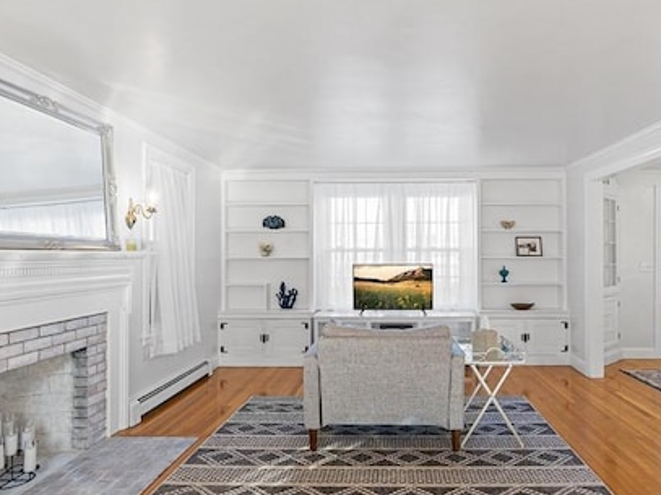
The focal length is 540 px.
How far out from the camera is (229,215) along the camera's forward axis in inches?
268

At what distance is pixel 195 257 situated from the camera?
5.83 metres

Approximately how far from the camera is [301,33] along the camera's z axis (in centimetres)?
266

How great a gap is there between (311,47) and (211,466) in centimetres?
253

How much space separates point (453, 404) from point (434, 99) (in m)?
2.04

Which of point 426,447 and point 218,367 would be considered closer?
point 426,447

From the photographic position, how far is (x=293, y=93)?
11.9 ft

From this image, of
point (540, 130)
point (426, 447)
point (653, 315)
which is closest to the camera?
point (426, 447)

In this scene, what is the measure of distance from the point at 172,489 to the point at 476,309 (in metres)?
4.22

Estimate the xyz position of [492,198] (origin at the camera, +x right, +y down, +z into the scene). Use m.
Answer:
(1.99, -0.59, 6.50)

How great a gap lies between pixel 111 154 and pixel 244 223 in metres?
2.73

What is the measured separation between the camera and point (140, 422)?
4394 millimetres

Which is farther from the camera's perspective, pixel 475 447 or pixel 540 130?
pixel 540 130

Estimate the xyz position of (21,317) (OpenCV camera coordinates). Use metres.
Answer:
(-1.69, 0.39, 3.17)

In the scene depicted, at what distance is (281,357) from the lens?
6459 mm

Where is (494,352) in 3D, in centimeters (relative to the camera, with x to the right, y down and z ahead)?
(115, 74, 367)

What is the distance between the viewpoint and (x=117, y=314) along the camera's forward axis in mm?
4148

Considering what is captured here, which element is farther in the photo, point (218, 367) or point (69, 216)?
point (218, 367)

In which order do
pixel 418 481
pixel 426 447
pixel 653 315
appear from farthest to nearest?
pixel 653 315 → pixel 426 447 → pixel 418 481

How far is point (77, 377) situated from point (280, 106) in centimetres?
233

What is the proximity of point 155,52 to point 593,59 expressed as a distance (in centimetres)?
234

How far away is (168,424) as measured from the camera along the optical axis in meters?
4.35

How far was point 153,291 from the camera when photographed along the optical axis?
4824 mm
